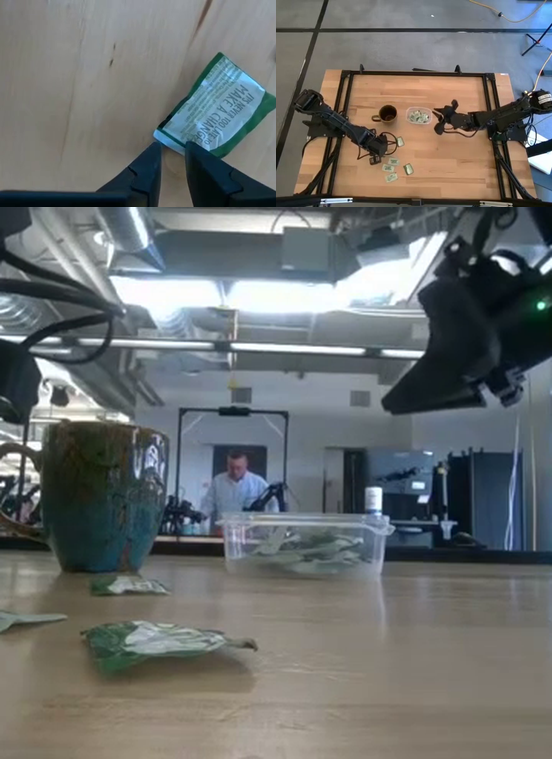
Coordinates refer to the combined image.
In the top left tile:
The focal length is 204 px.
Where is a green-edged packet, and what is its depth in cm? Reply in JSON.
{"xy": [215, 122], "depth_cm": 10.1}
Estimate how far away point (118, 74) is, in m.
0.10
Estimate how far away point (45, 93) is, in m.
0.09
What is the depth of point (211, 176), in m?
0.07
